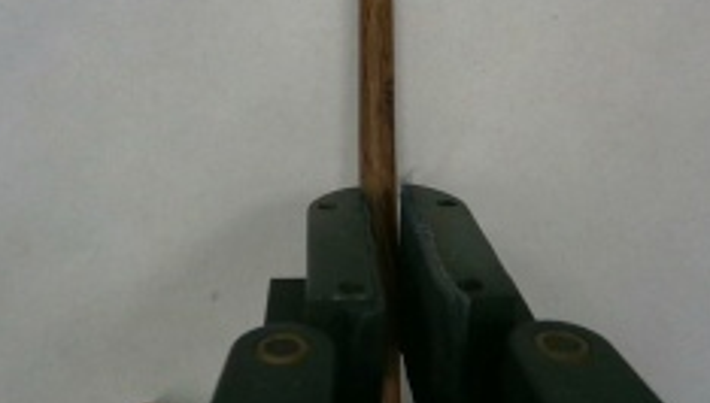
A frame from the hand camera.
Tell me the distance from the viewpoint to the point at (229, 165). Answer: roughly 11.3 centimeters
How far into the scene is the point at (480, 265), counting from the camera? Answer: roughly 7.9 centimeters
Not the pixel distance, the real one: how far is the point at (131, 28) from the point at (95, 304)? Answer: roughly 4.8 centimeters
What is the distance between the camera and the point at (438, 180)? Answer: roughly 11.2 centimeters
Depth estimate for the point at (414, 98), please. Answer: roughly 11.6 centimeters
Say the depth of the point at (596, 113). Answer: roughly 11.7 centimeters
In this picture, how far from the camera is the point at (95, 304)? Answer: roughly 10.9 centimeters
So how far away from us is the point at (131, 28) in this picture? Answer: roughly 11.4 centimeters
